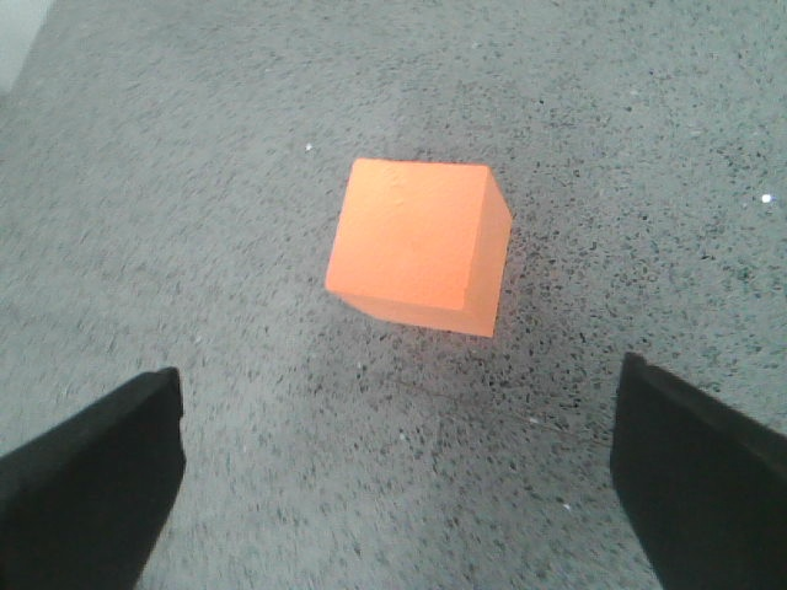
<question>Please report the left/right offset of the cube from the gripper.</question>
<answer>It's 14 millimetres right.</answer>
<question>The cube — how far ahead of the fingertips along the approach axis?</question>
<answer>Looks like 127 millimetres.</answer>
